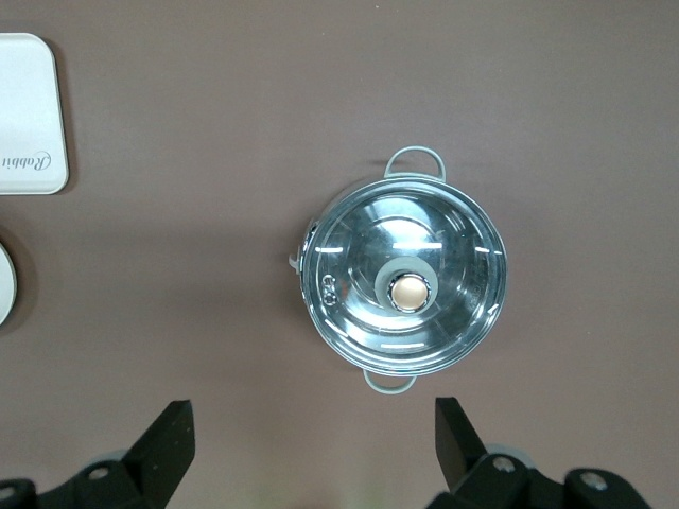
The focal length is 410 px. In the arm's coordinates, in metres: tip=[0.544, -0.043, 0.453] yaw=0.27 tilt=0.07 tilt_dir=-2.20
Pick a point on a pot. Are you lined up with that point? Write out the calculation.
Pot: at (399, 264)
Spot straight below the gripper: (347, 252)
Error right in the picture ~ 0.061 m
Error up in the picture ~ 0.004 m
Picture right, in the arm's axes = (cos(yaw), sin(yaw)) = (cos(0.27), sin(0.27)) = (0.964, 0.267)
Picture up, in the arm's axes = (-sin(yaw), cos(yaw)) = (-0.267, 0.964)
Move = error right * picture right + error up * picture up = 0.061 * (0.964, 0.267) + 0.004 * (-0.267, 0.964) = (0.058, 0.020) m
Goal = tip + move = (0.544, -0.043) + (0.058, 0.020) = (0.602, -0.023) m
Length of the move = sqrt(0.058**2 + 0.020**2) = 0.061 m
Lined up (within 0.02 m)? 0.061 >= 0.02, so no
